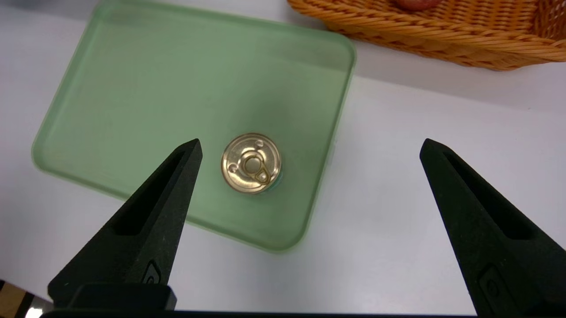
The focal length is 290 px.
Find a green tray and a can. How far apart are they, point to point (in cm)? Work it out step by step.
Green tray: pixel (183, 74), depth ~ 38.1 cm
Can: pixel (250, 162), depth ~ 30.6 cm
Difference in the image plane ~ 15.3 cm
Depth difference = 38.1 - 30.6 = 7.5 cm
Distance = sqrt(difference in the image plane**2 + depth difference**2) = sqrt(15.3**2 + 7.5**2) = 17.0 cm
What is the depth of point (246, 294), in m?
0.311
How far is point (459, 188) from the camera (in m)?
0.089
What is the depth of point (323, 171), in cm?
32.4
